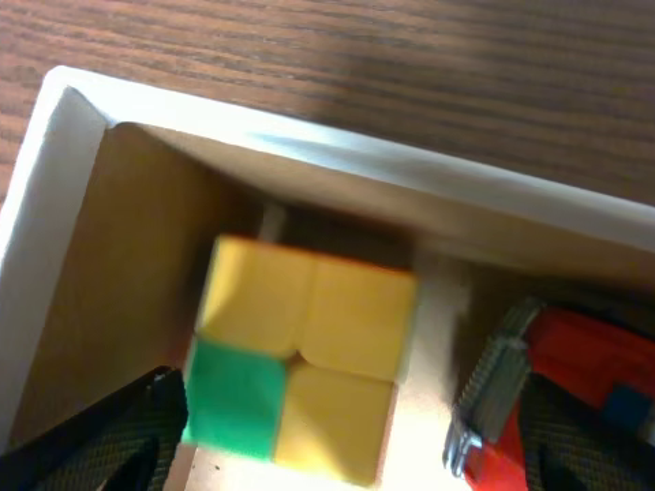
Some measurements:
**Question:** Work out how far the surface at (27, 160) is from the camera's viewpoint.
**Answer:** The camera is 6.3 cm from the surface at (27, 160).

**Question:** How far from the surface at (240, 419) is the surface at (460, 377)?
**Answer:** Just about 7.5 cm.

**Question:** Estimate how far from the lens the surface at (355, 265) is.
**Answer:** Roughly 10.4 cm from the viewpoint.

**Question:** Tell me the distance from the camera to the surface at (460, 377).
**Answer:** Its depth is about 14.3 cm.

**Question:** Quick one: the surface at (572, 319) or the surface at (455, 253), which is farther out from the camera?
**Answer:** The surface at (455, 253) is further.

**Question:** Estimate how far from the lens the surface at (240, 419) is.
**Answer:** Its depth is about 10.3 cm.

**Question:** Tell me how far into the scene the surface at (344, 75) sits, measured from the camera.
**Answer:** 15.8 cm.

